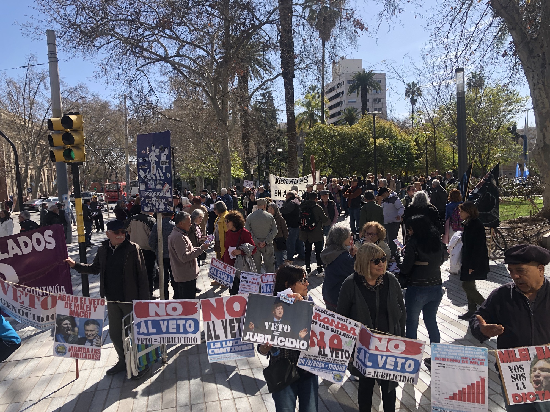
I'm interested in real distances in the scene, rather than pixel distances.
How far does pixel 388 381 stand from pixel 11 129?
50.8m

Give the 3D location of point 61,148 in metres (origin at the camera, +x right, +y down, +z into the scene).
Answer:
(-3.32, -0.89, 6.23)

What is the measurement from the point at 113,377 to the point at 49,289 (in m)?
1.46

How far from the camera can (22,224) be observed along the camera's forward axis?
33.9 feet

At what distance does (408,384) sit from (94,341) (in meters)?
3.41

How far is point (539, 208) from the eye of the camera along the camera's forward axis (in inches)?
627

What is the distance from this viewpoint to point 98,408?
160 inches

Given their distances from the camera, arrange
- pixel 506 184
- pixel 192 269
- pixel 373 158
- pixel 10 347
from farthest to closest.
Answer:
pixel 373 158, pixel 506 184, pixel 192 269, pixel 10 347

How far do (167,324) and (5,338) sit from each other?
1.59m

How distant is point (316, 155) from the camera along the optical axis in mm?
34906

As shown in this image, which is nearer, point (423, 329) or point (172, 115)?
point (423, 329)

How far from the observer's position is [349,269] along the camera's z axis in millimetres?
4301

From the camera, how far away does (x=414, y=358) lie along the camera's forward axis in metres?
3.09

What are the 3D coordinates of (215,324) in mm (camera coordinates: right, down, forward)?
(-535, 1074, 3623)

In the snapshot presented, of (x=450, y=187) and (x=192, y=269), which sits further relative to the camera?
(x=450, y=187)

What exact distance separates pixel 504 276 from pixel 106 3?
1658cm

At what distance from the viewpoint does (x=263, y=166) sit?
132ft

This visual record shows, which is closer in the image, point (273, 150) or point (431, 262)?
point (431, 262)

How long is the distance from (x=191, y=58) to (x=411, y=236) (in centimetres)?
1625

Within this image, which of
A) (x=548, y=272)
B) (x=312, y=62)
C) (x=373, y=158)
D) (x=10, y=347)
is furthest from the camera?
(x=373, y=158)

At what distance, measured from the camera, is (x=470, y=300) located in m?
5.85

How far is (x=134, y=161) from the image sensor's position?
189 ft

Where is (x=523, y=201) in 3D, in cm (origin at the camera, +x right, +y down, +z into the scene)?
(1107, -19, 1788)
